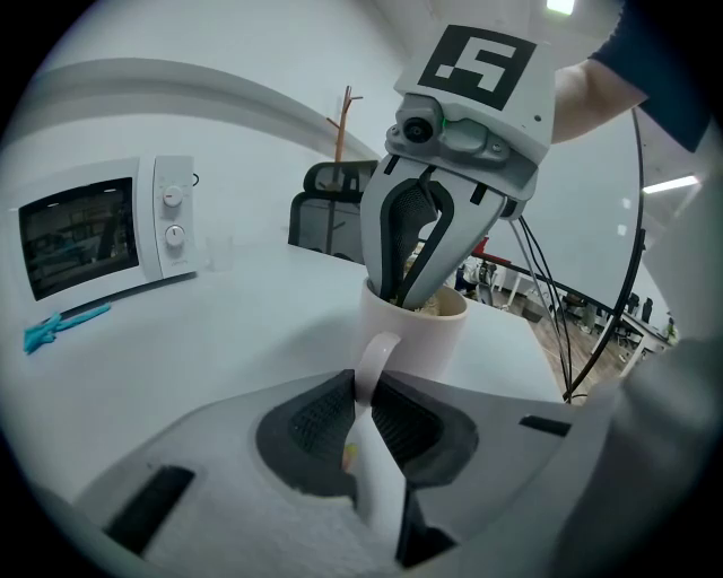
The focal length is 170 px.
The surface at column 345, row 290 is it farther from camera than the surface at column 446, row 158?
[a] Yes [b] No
a
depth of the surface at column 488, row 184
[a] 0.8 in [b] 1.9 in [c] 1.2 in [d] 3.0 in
d
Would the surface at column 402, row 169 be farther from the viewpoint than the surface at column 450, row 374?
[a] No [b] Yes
a
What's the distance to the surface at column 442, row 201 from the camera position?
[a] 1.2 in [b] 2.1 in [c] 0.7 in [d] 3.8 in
d
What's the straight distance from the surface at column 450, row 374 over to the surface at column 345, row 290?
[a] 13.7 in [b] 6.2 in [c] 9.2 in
c
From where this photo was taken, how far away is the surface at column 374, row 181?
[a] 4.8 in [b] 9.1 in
a
